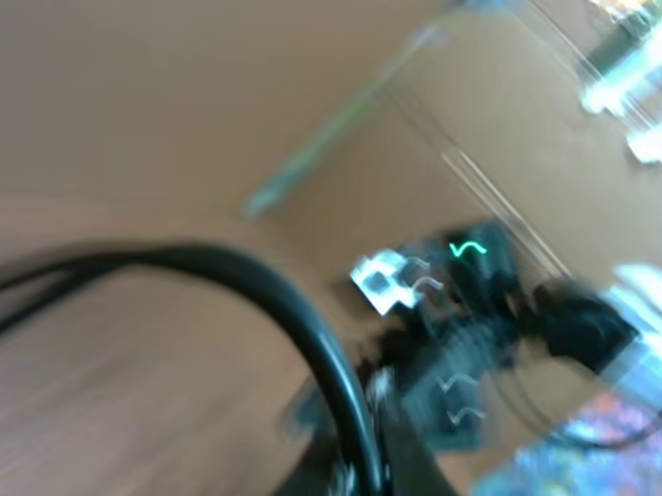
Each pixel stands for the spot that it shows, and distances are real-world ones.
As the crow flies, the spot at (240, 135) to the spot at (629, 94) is 75.4 cm.
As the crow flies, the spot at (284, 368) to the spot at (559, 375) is 58.2 cm.
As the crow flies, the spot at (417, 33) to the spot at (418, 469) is 103.5 cm.
